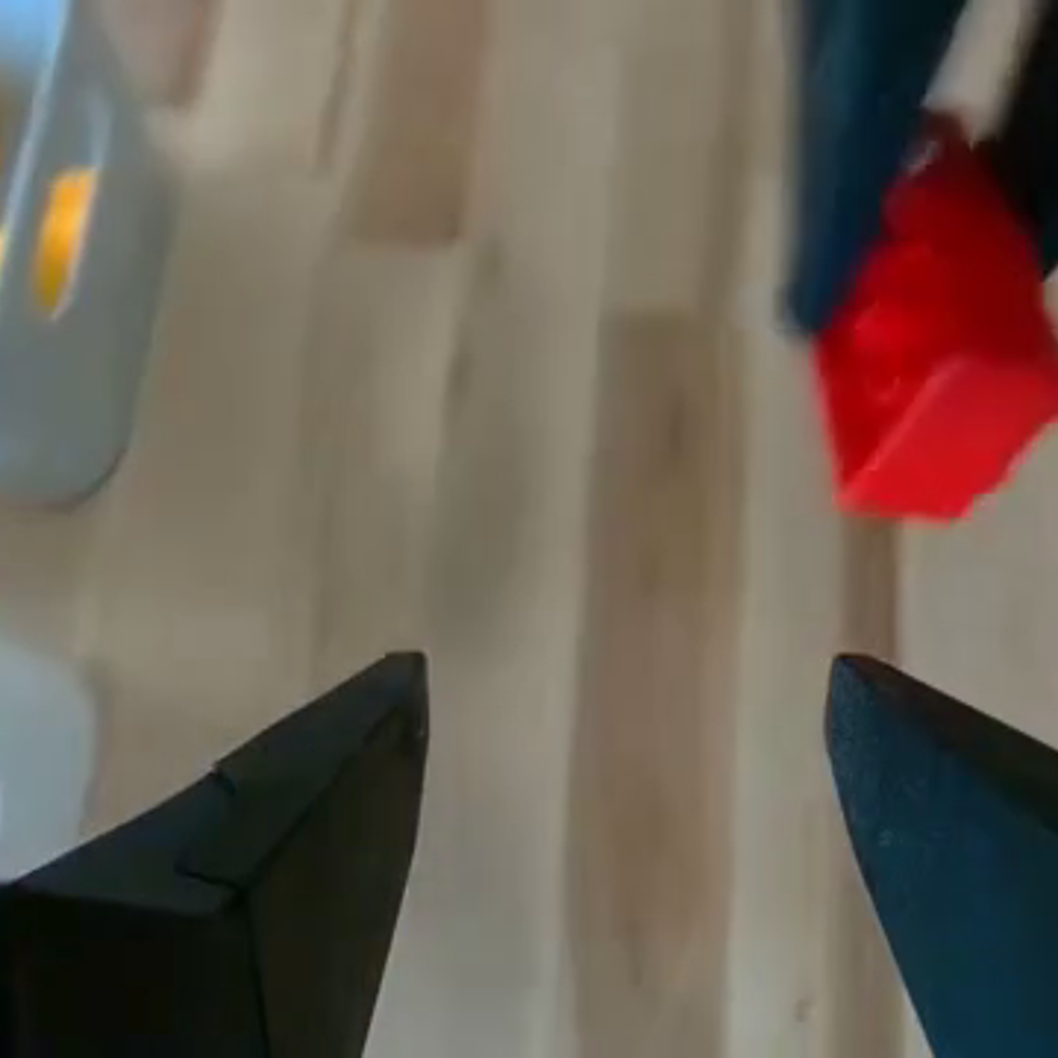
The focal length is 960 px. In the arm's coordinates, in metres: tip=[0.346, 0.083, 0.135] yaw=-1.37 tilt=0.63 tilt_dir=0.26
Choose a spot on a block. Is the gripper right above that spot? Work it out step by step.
Block: at (947, 365)
Spot straight below the gripper: (624, 767)
Gap right in the image ~ 0.042 m
Gap up in the image ~ 0.045 m
Image right, in the arm's axes = (cos(yaw), sin(yaw)) = (cos(-1.37), sin(-1.37)) = (0.199, -0.980)
Image up, in the arm's axes = (-sin(yaw), cos(yaw)) = (0.980, 0.199)
Move = gap right * image right + gap up * image up = 0.042 * (0.199, -0.980) + 0.045 * (0.980, 0.199) = (0.052, -0.032) m
Goal = tip + move = (0.346, 0.083) + (0.052, -0.032) = (0.398, 0.051) m
Length of the move = sqrt(0.052**2 + (-0.032)**2) = 0.061 m
Lined up (within 0.02 m)? 0.061 >= 0.02, so no
